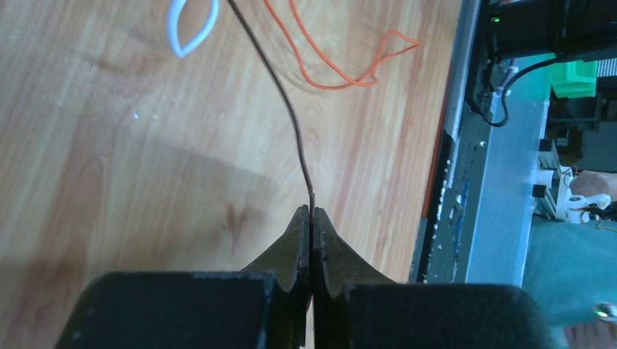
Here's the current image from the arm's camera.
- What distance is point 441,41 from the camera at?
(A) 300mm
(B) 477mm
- A
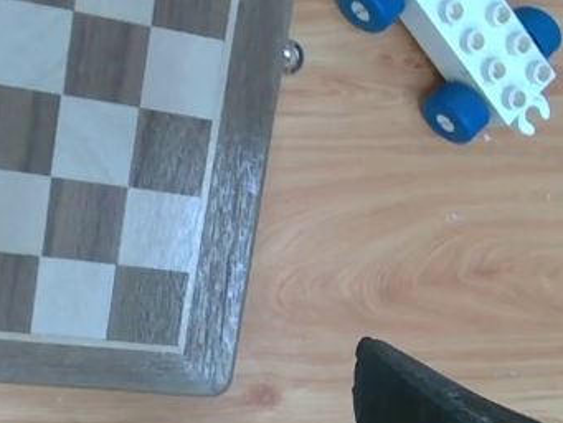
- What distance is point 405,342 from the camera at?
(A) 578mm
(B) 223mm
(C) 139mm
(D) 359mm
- D
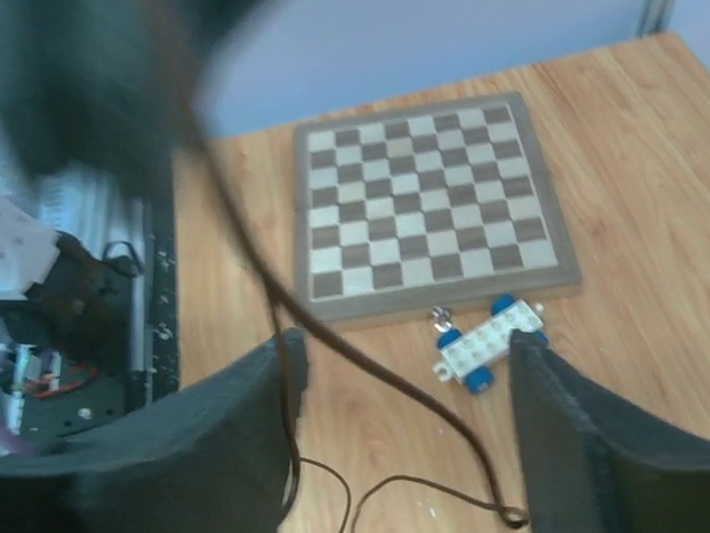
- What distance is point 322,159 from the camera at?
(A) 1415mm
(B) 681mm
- B
